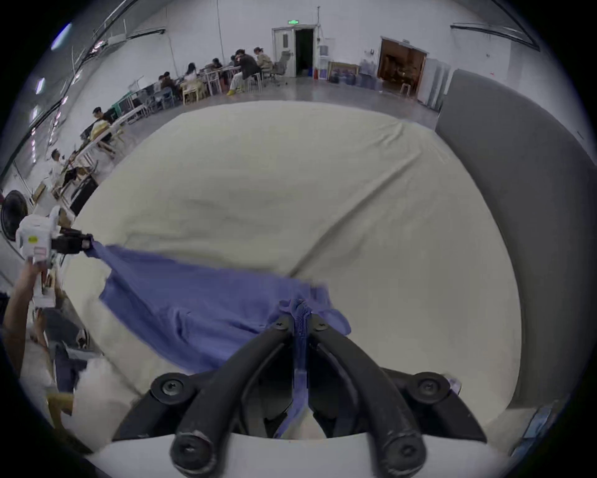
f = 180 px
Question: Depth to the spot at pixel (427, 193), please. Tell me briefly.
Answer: Close to 430 millimetres.

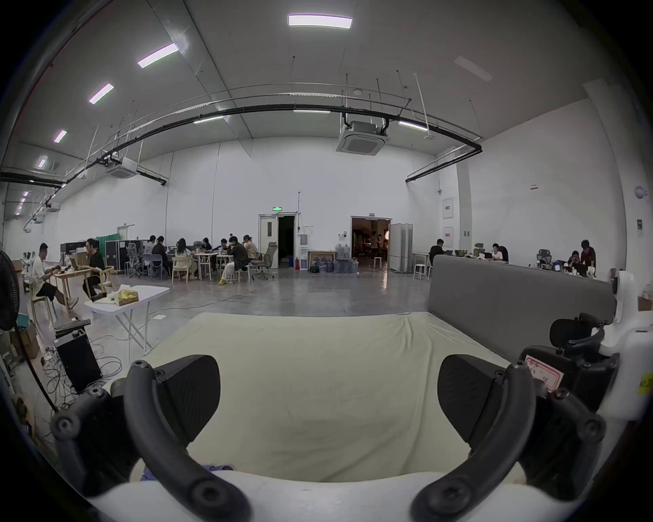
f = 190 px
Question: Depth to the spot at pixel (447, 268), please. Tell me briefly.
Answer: Close to 1313 millimetres.

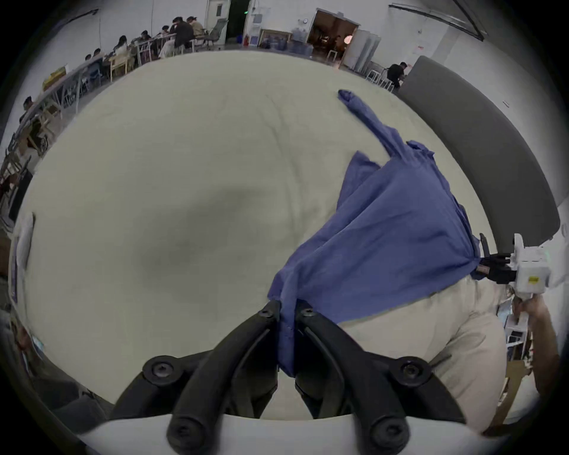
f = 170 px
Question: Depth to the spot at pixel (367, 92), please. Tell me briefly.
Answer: Close to 603 millimetres.

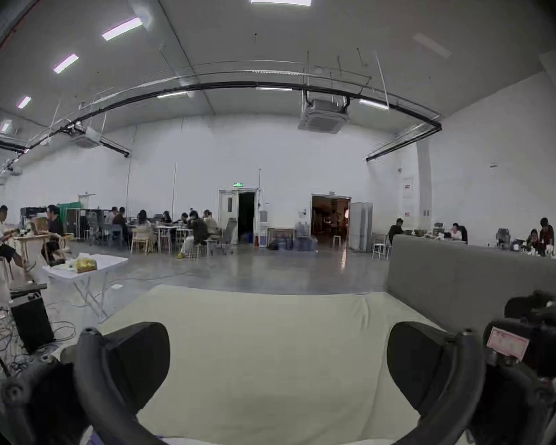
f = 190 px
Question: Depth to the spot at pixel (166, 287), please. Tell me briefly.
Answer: Close to 1374 millimetres.

